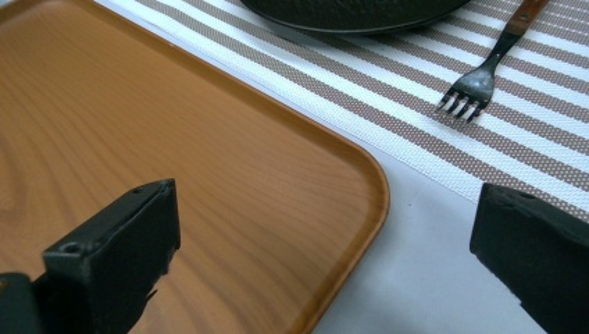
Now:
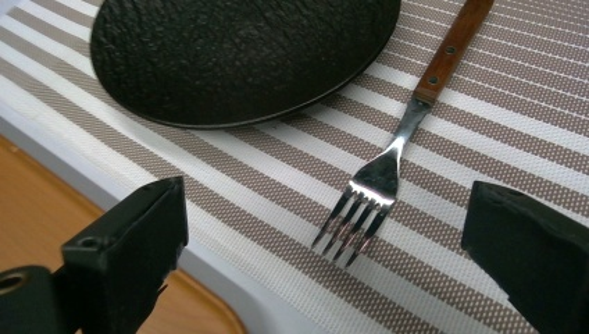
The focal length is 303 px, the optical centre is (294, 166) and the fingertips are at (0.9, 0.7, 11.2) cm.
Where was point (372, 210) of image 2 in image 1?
[471, 107]
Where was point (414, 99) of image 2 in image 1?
[505, 33]
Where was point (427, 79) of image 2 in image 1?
[519, 14]
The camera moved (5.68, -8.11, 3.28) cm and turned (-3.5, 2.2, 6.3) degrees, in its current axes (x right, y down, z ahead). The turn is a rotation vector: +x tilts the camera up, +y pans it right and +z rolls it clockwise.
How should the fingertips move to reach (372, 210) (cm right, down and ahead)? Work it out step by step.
Match in image 1: (471, 107)
Lens distortion: small
Without the rotation = (471, 107) rotated by (3.5, -2.2, -6.3) degrees = (450, 71)
Parallax in y = 71 - 210 = -139 px
Pixels from centre = 71 - 166 = -95 px
Depth = (focal length × move down - pixels from centre × move ahead) / parallax = (303 × (-8.11) - (-95) × 3.28) / (-139) = (-2457.33 - (-311.6)) / (-139) = -2145.73 / (-139) = 15.4 cm
Right of the camera = (x - centre x) × depth / focal length = (372 - 294) × 15.4 / 303 = 4.0 cm
Down from the camera = (y - centre y) × depth / focal length = (210 - 166) × 15.4 / 303 = 2.2 cm
From the fingertips = (right, down, depth) - fingertips = (4.0, 2.2, 15.4) - (0.9, 0.7, 11.2) = (3.1, 1.5, 4.2) cm
Between the fingers? no
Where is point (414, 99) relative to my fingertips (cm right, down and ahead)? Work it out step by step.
Match in image 1: (505, 33)
Lens distortion: small
Without the rotation = (505, 33) rotated by (3.5, -2.2, -6.3) degrees = (478, -8)
Parallax in y = -8 - 99 = -107 px
Pixels from centre = -8 - 166 = -174 px
Depth = (focal length × move down - pixels from centre × move ahead) / parallax = (303 × (-8.11) - (-174) × 3.28) / (-107) = (-2457.33 - (-570.72)) / (-107) = -1886.61 / (-107) = 17.6 cm
Right of the camera = (x - centre x) × depth / focal length = (414 - 294) × 17.6 / 303 = 7.0 cm
Down from the camera = (y - centre y) × depth / focal length = (99 - 166) × 17.6 / 303 = -3.9 cm
From the fingertips = (right, down, depth) - fingertips = (7.0, -3.9, 17.6) - (0.9, 0.7, 11.2) = (6.1, -4.6, 6.4) cm
Between the fingers? no
